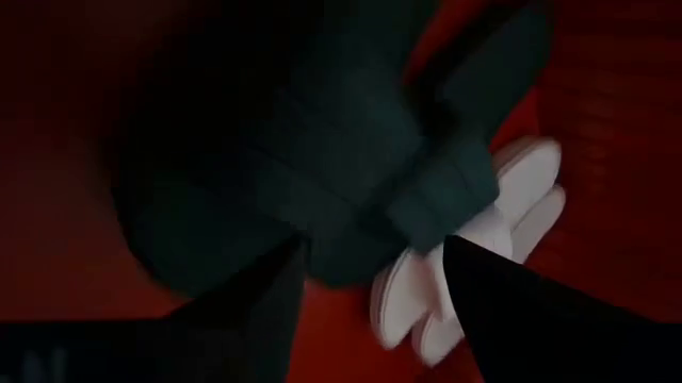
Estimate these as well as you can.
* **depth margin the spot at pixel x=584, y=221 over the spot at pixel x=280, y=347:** 12.9 inches
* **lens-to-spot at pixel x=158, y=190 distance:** 5.5 inches
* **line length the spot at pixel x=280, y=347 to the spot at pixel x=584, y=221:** 17.6 inches
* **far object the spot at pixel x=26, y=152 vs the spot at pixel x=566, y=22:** the spot at pixel x=566, y=22
